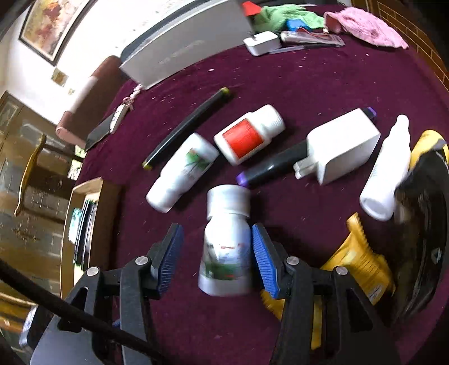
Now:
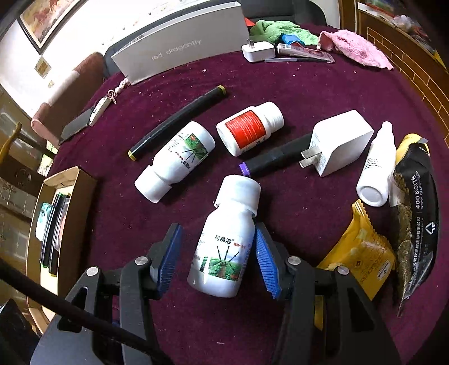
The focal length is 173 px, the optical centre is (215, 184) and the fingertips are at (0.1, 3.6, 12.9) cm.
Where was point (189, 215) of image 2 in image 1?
[196, 221]
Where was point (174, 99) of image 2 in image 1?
[184, 104]
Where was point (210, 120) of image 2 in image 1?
[214, 127]
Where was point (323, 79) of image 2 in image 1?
[331, 67]
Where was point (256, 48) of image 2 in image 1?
[259, 41]
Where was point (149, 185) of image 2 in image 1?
[160, 196]
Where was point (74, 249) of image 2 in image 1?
[102, 252]
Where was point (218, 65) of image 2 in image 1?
[224, 62]
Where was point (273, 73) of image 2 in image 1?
[278, 66]
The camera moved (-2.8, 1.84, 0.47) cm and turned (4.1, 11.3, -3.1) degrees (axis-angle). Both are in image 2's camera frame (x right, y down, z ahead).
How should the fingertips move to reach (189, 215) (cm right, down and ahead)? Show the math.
Match in image 1: (196, 221)
Lens distortion: small
With the camera's turn undone = (196, 221) rotated by (-4.1, -11.3, 3.1) degrees = (157, 234)
Shift in x = 157 - 189 = -32 px
Pixels from centre = 157 - 215 = -58 px
Depth = (focal length * move right - pixels from centre * move ahead) / shift = (173 * (-2.8) - (-58) * 0.47) / (-32) = (-484.4 - (-27.26)) / (-32) = -457.14 / (-32) = 14.3 cm
Right of the camera: about -2.3 cm
Down from the camera: about 2.6 cm
From the fingertips = (right, down, depth) - fingertips = (-2.3, 2.6, 14.3) - (0.1, 3.6, 12.9) = (-2.4, -1.0, 1.4) cm
Between the fingers? no
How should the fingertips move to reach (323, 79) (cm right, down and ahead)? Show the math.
Match in image 1: (331, 67)
Lens distortion: too large to triangulate
Estimated depth: about 17.1 cm
Right of the camera: about 14.8 cm
Down from the camera: about -14.6 cm
From the fingertips = (right, down, depth) - fingertips = (14.8, -14.6, 17.1) - (0.1, 3.6, 12.9) = (14.7, -18.2, 4.2) cm
Between the fingers? no
